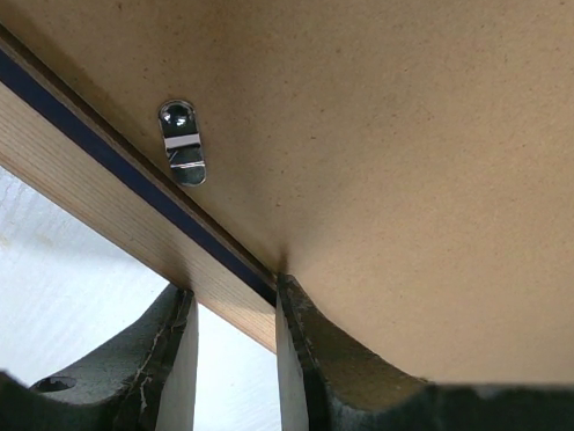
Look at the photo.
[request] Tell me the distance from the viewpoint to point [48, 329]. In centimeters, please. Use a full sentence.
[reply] The estimated depth of point [48, 329] from the camera is 18.4 cm.
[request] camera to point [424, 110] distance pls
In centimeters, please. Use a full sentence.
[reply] Looking through the camera, point [424, 110] is about 12.6 cm away.
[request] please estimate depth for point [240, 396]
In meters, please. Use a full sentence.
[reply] Along the camera's viewing axis, point [240, 396] is 0.258 m out.
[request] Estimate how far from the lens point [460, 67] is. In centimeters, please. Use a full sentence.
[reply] The estimated depth of point [460, 67] from the camera is 11.8 cm.
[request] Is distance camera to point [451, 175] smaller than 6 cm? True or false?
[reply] False
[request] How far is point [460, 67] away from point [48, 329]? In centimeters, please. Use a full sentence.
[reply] A string stretched from point [460, 67] to point [48, 329] would measure 16.7 cm.
